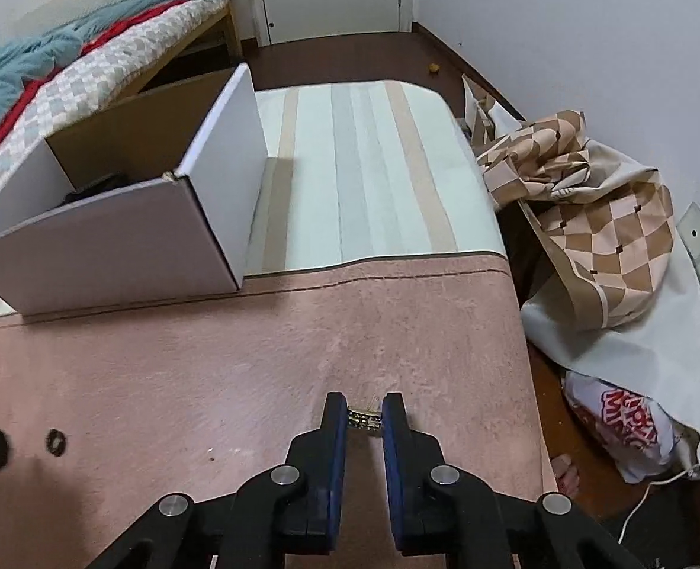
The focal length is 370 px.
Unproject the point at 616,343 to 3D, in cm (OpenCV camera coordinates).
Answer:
(38.9, 8.0, 42.6)

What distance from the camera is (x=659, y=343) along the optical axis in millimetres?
385

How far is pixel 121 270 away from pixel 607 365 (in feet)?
1.86

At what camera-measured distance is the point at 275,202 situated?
205 mm

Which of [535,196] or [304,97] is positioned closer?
[304,97]

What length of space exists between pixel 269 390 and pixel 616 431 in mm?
475

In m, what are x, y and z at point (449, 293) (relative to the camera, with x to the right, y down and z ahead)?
(0.044, 0.004, 0.159)

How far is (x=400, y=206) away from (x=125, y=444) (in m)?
0.18

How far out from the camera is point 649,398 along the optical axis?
1.103 feet

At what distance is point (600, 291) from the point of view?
15.49 inches

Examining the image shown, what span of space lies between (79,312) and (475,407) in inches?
8.32

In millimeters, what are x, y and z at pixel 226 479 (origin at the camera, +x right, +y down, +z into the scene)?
(-47, 72, 117)

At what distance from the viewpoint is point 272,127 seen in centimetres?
25.8

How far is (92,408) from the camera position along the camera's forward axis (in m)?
0.14

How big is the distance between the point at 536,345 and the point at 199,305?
578 millimetres

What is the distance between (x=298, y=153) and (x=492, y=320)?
0.538ft

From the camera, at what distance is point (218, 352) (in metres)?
0.15

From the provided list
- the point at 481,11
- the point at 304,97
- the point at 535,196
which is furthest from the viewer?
the point at 481,11

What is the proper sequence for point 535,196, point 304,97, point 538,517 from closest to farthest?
point 538,517
point 304,97
point 535,196

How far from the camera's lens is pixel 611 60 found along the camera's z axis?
50.9cm

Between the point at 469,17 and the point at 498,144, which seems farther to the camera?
the point at 469,17

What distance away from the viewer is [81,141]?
0.20 metres

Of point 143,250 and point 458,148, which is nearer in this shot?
point 143,250
